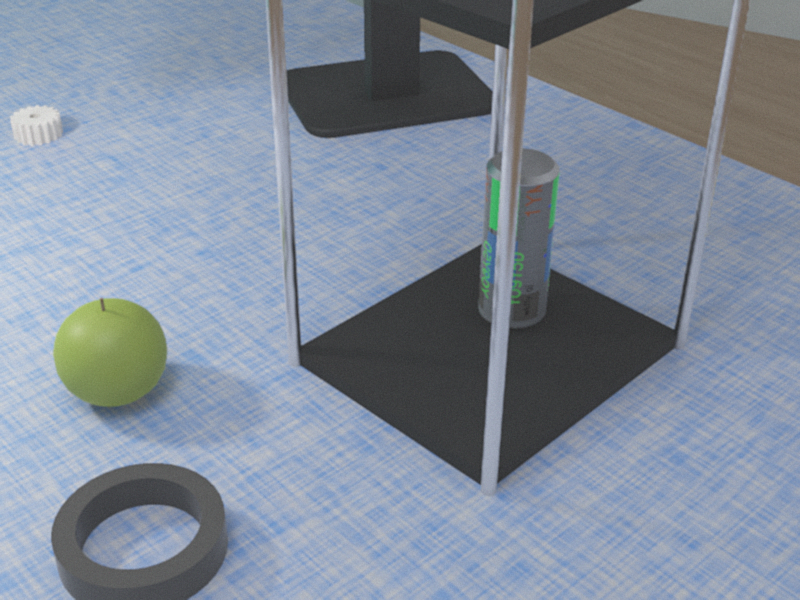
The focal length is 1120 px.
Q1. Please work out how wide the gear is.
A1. To grasp the gear, the gripper must open about 4.7 cm.

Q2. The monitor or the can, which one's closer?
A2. Of the can and the monitor, the one in front from the camera's view is the can.

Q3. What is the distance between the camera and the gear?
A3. The distance between the lens and the gear is 113.7 cm.

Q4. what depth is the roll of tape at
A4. The range from the camera to the roll of tape is 72.2 cm.

